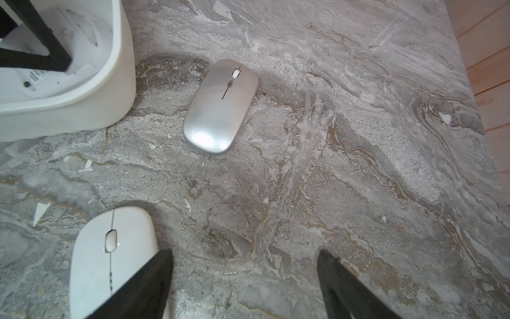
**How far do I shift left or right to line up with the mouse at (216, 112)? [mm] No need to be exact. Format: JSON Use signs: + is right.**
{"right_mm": -31}

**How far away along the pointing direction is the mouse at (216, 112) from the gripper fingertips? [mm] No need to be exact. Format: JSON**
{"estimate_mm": 122}

